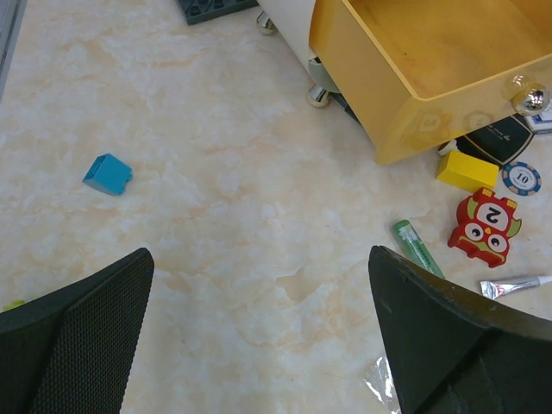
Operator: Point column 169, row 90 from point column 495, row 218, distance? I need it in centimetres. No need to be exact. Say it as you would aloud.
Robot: Thirty-seven centimetres.
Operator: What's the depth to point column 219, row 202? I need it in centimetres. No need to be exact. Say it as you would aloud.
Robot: Thirty-eight centimetres.
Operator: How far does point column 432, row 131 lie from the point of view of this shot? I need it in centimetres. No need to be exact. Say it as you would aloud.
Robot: Twenty-seven centimetres.
